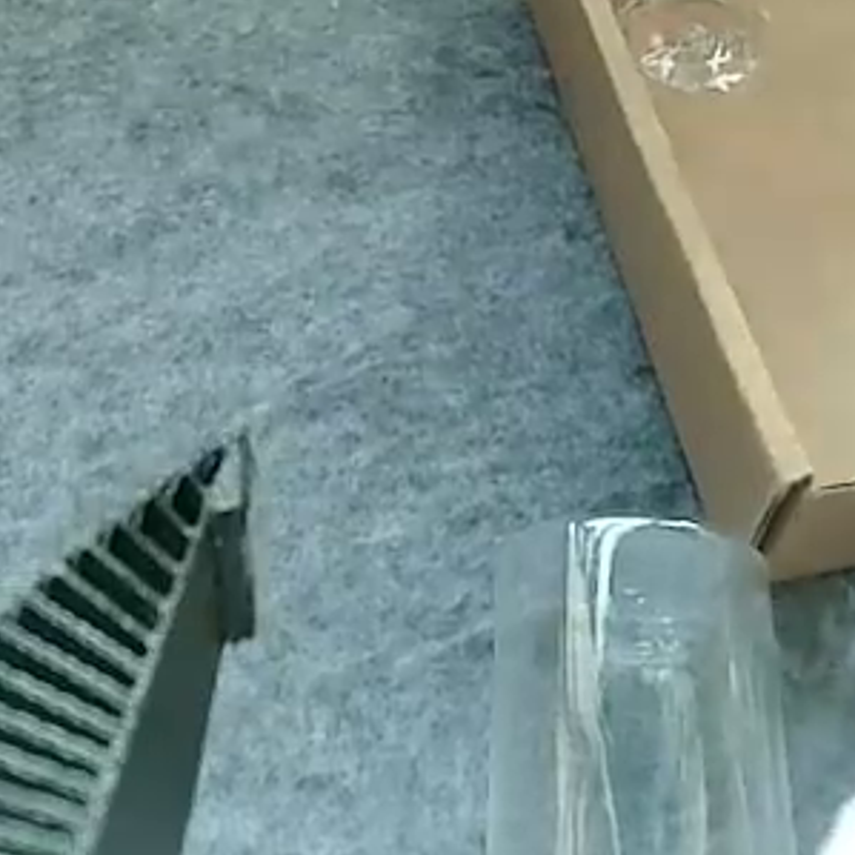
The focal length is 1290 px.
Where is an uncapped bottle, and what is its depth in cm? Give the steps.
Location: (644, 742)
Edge pixels: (490, 743), (784, 743)
Apparent size = 784 − 490 = 294 px
Real size ≈ 4.6 cm
Depth = focal length × real size ÷ apparent size = 1290 × 4.6 ÷ 294 = 20.2 cm
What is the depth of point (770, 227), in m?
0.258
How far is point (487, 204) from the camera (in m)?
0.267
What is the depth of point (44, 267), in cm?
26.6
